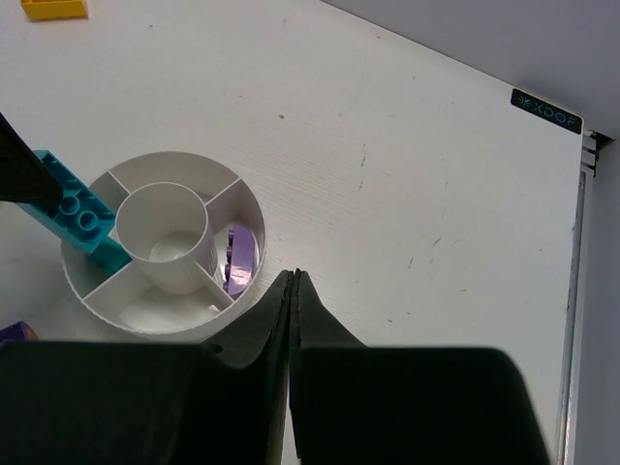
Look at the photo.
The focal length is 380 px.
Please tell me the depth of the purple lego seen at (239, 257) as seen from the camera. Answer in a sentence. Its depth is about 322mm.
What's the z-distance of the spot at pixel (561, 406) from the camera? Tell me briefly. 384mm or so.
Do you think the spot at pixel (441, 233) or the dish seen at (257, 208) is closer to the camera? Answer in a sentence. Pretty sure it's the dish seen at (257, 208).
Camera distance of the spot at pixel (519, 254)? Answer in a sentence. The spot at pixel (519, 254) sits about 439mm away.
